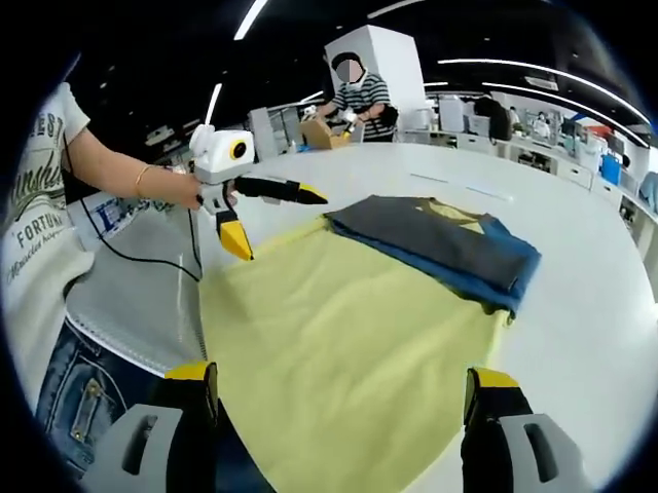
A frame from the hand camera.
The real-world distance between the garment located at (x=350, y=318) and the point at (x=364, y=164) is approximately 68.6 centimeters.
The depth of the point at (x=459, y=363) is 13.9 centimeters.
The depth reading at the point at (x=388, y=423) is 11.9 centimeters.
